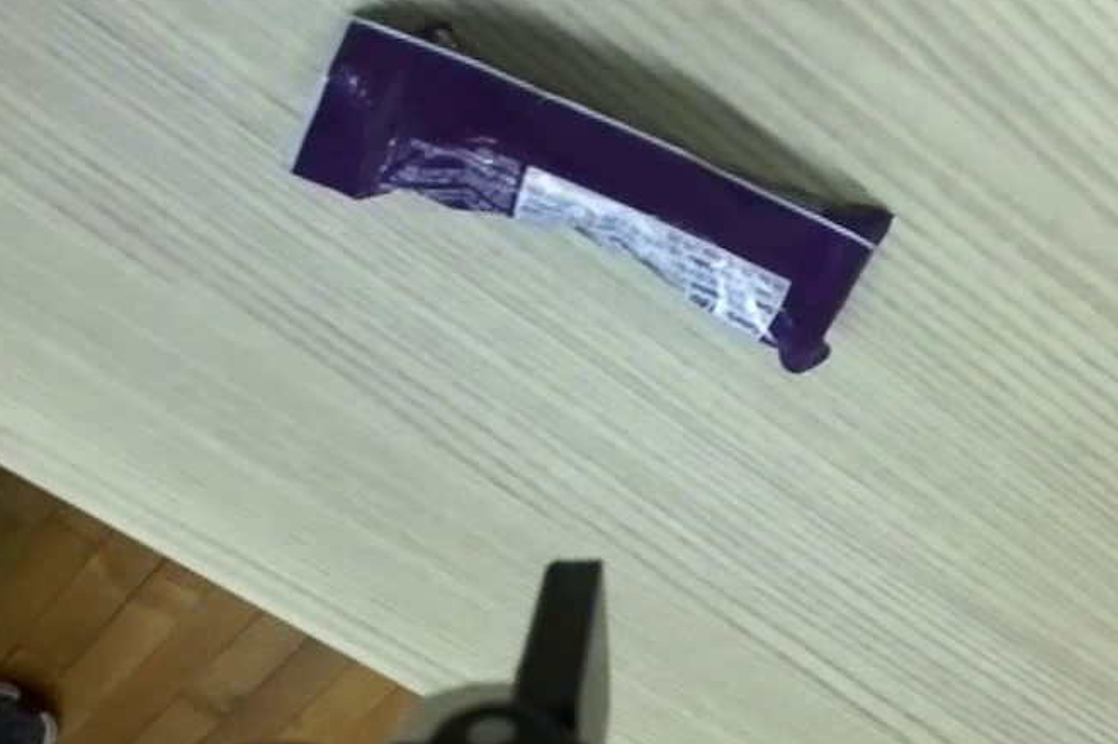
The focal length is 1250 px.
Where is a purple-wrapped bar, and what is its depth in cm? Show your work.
Location: (595, 189)
Endpoints: (322, 81), (851, 291)
Apparent size = √((851 − 322)² + (291 − 81)²) = 569 px
Real size ≈ 13.6 cm
Depth = focal length × real size ÷ apparent size = 1250 × 13.6 ÷ 569 = 29.9 cm
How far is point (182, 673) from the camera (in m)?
1.448
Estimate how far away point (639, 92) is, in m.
0.309
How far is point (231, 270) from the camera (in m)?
0.342
